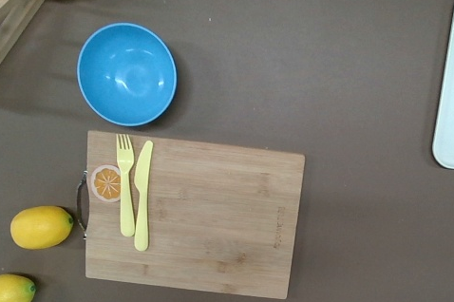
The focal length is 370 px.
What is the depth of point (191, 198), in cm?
57.0
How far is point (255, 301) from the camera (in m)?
0.615
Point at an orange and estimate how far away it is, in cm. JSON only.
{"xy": [104, 183], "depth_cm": 56.3}
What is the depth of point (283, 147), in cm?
57.0
